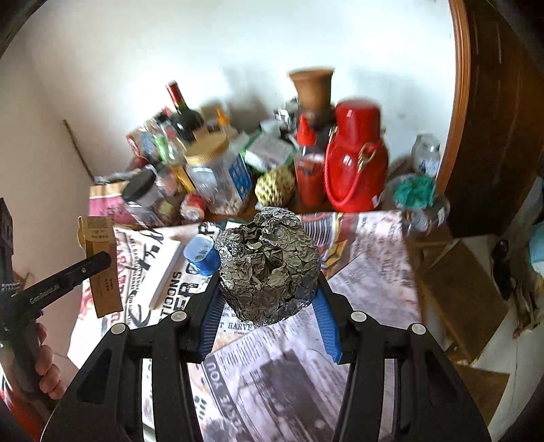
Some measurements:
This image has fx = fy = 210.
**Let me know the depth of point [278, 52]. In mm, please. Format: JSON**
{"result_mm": 402}

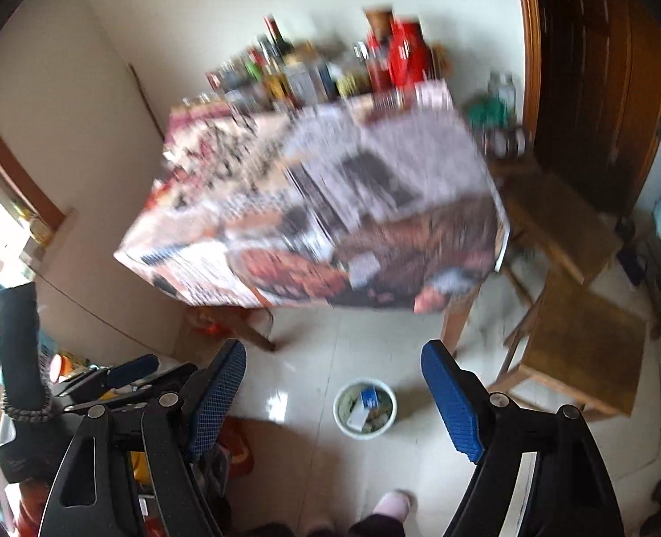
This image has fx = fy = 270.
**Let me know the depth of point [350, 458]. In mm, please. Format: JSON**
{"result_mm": 752}

